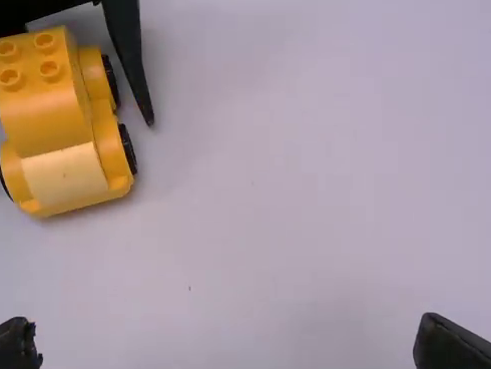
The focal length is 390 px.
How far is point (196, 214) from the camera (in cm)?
20.0
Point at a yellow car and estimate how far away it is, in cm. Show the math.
Position in the image: (44, 124)
Edge pixels: (33, 32), (77, 209)
Apparent size = √((77 - 33)² + (209 - 32)²) = 182 px
Real size ≈ 8.0 cm
Distance from the camera = focal length × real size / apparent size = 390 × 8.0 / 182 = 17.1 cm
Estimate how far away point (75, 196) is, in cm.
17.4
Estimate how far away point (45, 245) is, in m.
0.191
